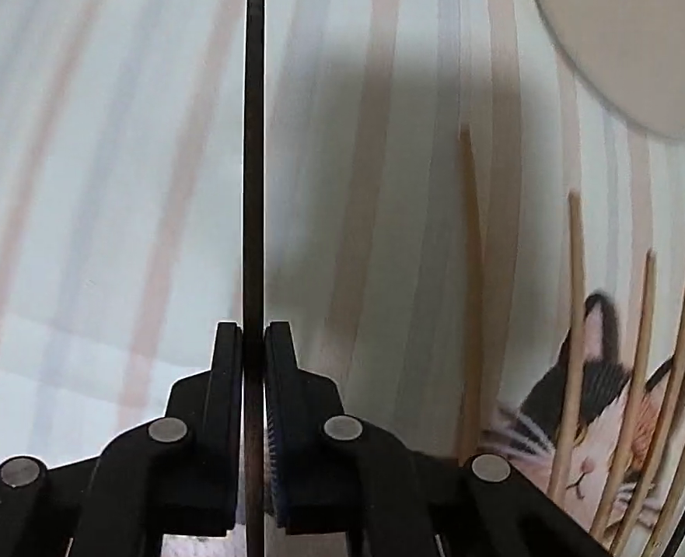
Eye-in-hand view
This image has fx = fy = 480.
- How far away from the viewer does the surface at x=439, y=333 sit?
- 6.9 inches or so.
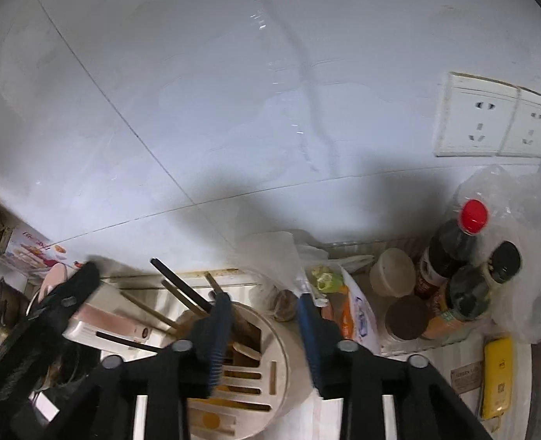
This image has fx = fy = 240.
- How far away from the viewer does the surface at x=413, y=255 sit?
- 13.4 inches or so.
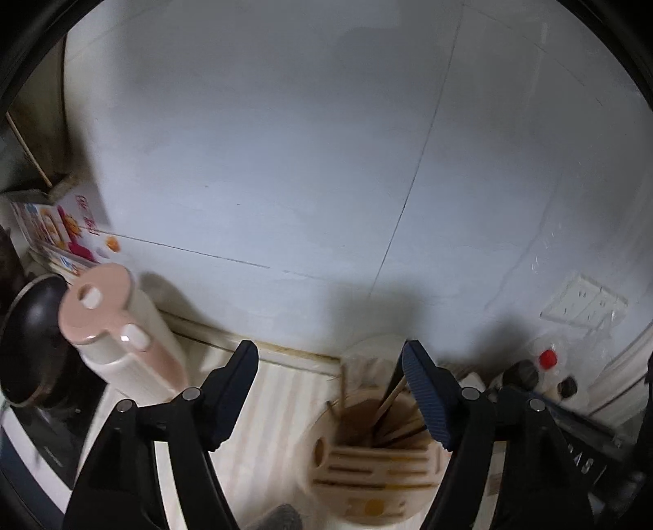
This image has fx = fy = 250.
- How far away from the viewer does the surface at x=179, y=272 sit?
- 11.7 inches or so.
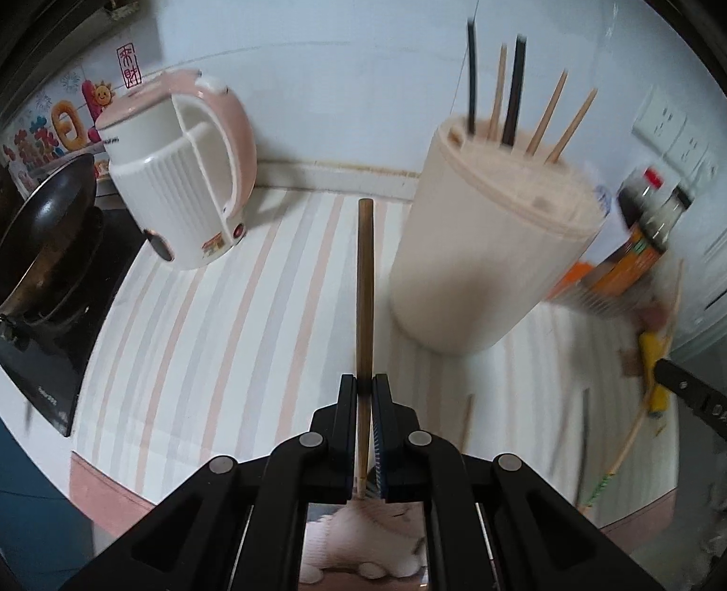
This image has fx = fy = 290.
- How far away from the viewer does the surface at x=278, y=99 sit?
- 11.4 inches or so.
